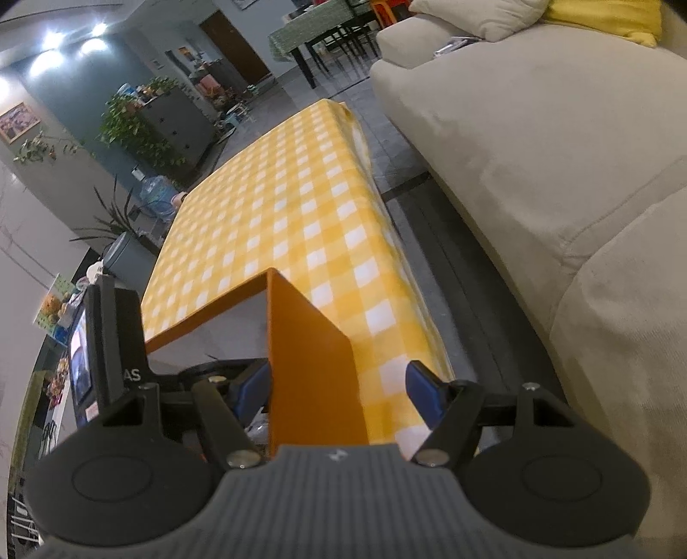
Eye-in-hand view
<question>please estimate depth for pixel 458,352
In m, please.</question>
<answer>0.654</answer>
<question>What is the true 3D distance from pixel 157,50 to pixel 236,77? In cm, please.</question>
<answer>141.9</answer>
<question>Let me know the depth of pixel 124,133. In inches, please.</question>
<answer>83.3</answer>
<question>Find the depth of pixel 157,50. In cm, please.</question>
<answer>320.8</answer>
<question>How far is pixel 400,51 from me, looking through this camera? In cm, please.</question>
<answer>70.9</answer>
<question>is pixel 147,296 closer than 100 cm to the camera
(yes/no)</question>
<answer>Yes.</answer>
